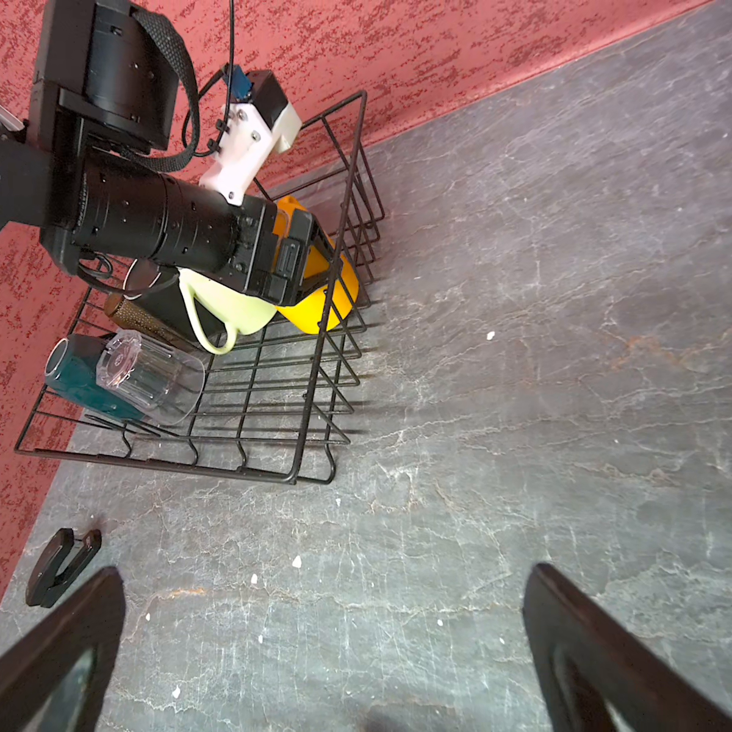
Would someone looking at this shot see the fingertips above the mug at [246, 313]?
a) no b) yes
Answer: a)
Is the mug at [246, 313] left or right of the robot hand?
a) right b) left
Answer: b)
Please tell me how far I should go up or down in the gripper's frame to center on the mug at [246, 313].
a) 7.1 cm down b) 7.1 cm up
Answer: a)
